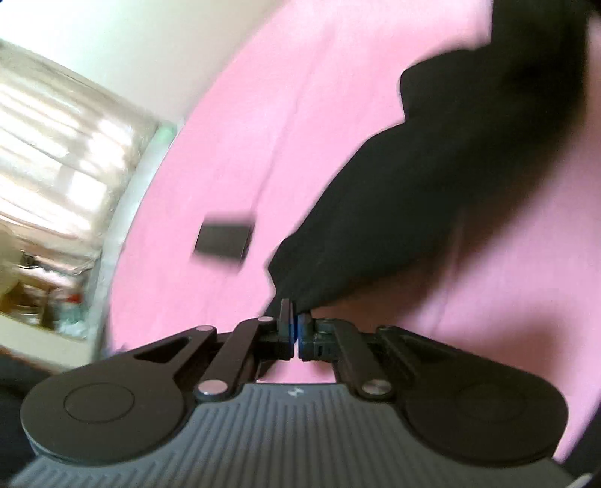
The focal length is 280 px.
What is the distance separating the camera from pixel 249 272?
0.39m

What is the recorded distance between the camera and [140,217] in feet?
3.06

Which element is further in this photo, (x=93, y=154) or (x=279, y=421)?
(x=93, y=154)

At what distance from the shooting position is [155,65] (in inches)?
30.77

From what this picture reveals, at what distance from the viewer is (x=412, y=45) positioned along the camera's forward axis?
0.29 meters

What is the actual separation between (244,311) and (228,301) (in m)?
0.04

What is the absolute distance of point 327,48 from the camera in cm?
43.1

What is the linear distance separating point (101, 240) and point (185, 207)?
1.41m

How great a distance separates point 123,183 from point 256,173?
1.50 m

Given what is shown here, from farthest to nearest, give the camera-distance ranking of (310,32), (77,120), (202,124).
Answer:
(77,120), (202,124), (310,32)

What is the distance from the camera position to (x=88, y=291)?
1.47 metres

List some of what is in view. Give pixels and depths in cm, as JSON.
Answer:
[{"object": "black garment", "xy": [432, 195], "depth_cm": 19.1}, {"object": "pink bed", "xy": [233, 143], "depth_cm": 55.0}]

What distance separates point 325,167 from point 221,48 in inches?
36.02

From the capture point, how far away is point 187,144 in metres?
0.79

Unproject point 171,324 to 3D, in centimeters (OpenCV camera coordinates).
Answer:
(-24.8, 14.8, 50.7)

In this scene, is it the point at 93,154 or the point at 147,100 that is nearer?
the point at 147,100

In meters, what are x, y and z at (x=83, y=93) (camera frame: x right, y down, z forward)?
(-1.242, -0.906, 1.102)

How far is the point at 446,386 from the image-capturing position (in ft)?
0.20
